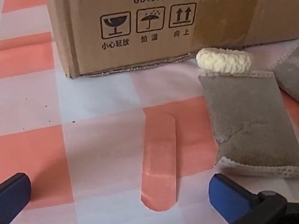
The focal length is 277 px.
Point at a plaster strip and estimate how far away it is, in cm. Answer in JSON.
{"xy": [159, 162], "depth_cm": 15.8}
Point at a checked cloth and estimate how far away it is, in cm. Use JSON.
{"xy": [19, 99], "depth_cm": 19.0}
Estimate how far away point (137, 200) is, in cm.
14.4
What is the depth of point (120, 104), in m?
0.186
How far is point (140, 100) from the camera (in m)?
0.189
